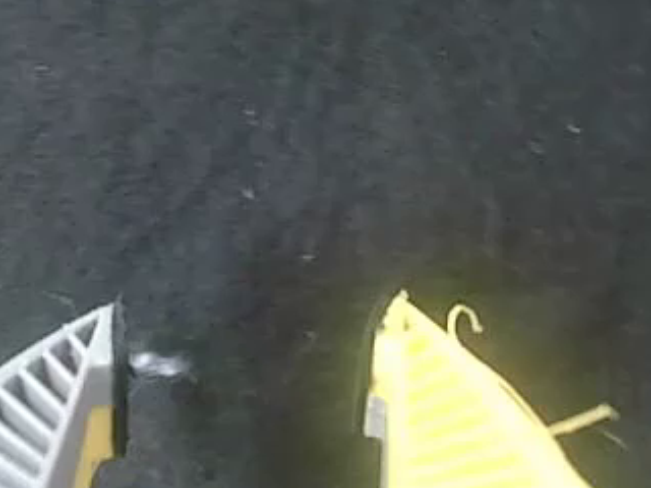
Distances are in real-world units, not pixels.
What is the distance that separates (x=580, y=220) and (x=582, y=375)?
0.023 meters

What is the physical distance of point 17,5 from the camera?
0.530 feet

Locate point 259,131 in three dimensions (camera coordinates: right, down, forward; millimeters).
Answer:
(-11, -19, 152)

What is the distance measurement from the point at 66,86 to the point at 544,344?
8.9 centimetres

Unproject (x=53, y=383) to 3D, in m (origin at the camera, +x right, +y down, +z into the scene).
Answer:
(-0.032, 0.017, 0.108)

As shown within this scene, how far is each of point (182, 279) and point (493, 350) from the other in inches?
1.95

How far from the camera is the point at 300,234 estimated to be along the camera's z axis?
0.489 ft

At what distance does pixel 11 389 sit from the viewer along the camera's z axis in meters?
0.104

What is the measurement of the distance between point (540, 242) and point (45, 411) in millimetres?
79

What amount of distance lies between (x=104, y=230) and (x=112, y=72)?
0.028 metres

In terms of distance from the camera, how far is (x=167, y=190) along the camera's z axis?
0.153 metres

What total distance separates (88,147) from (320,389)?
5.7 cm

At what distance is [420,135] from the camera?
14.9 centimetres

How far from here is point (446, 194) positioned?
148mm

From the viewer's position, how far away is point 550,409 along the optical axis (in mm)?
141

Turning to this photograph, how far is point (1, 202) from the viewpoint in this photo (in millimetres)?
156

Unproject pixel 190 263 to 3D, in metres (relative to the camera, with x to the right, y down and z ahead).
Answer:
(-0.022, 0.003, 0.150)

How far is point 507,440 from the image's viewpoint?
10.0 cm
